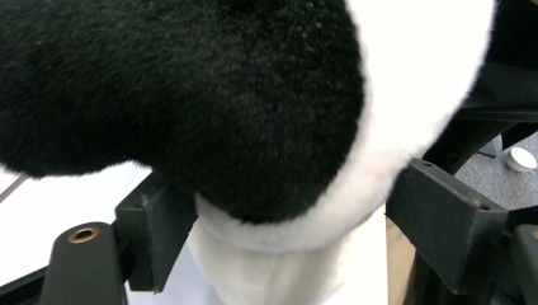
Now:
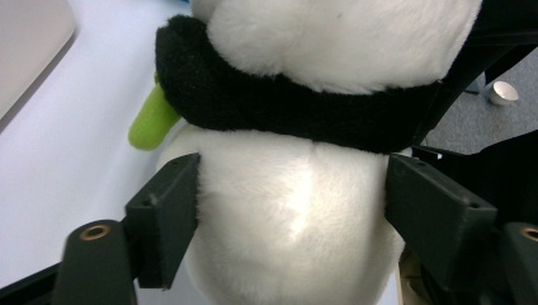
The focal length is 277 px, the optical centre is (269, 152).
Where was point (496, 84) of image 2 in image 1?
[514, 150]
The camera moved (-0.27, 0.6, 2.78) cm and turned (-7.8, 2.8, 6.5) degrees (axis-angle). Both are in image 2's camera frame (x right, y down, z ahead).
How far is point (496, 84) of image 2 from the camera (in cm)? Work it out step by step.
Match in image 1: (514, 150)
Lens distortion: small
Without the rotation = (514, 150) rotated by (7.8, -2.8, -6.5) degrees = (491, 86)
Parallax in x = 491 − 496 = -5 px, too small to triangulate
Depth ≈ 121.5 cm
